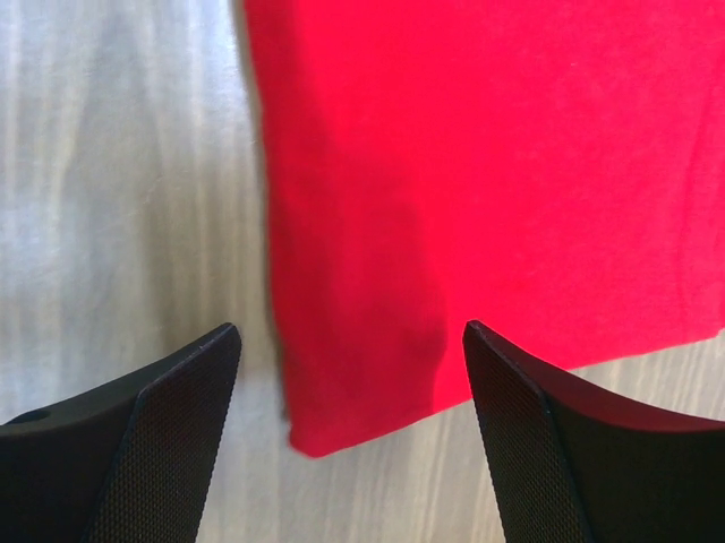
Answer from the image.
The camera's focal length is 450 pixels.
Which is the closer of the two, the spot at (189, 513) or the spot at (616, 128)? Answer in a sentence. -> That's the spot at (189, 513).
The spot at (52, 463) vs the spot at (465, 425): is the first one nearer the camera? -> Yes.
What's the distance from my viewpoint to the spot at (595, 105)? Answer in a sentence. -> The depth is 7.0 inches.
